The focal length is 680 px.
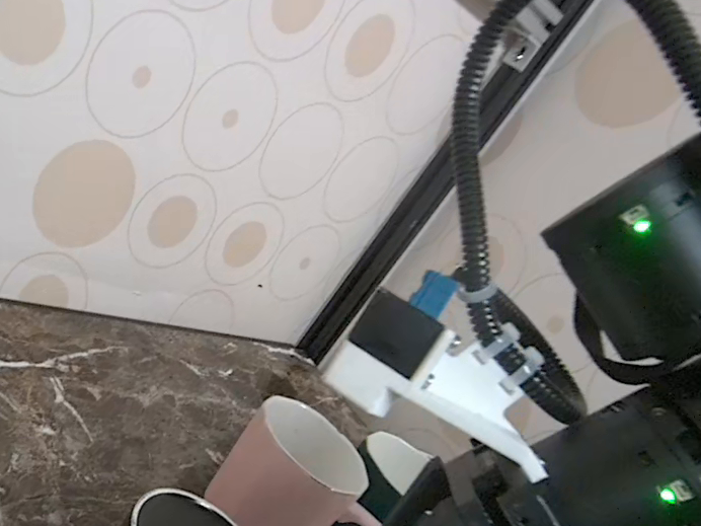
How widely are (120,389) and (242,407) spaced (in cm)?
15.0

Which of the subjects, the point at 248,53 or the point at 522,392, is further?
the point at 248,53

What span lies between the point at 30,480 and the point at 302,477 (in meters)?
0.18

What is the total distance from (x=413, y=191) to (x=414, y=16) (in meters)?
0.21

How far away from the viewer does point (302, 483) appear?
1.380ft

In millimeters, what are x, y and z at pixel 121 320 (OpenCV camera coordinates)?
(-230, 52, 658)

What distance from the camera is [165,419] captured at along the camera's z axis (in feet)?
1.86

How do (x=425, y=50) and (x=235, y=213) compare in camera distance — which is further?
(x=425, y=50)

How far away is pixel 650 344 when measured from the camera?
0.978ft

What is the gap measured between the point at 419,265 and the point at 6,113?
554 mm

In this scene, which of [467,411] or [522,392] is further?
[522,392]

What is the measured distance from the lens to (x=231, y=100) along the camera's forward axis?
0.66 metres

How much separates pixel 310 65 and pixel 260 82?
0.06m

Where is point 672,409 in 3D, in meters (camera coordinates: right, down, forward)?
(0.113, 0.054, 0.295)

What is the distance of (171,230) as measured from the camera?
70.2 cm

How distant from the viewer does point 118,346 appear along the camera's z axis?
616 mm

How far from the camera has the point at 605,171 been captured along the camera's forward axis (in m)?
0.83

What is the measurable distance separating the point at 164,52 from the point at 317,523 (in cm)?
38.3

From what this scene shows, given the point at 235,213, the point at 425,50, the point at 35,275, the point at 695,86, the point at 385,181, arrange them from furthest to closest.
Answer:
the point at 385,181
the point at 425,50
the point at 235,213
the point at 35,275
the point at 695,86

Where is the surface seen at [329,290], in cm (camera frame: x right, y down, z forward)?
(-3.5, 3.6, 94.0)

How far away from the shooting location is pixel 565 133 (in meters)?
0.86

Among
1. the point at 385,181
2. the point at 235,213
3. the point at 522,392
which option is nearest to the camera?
the point at 522,392

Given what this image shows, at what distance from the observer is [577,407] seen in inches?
12.86
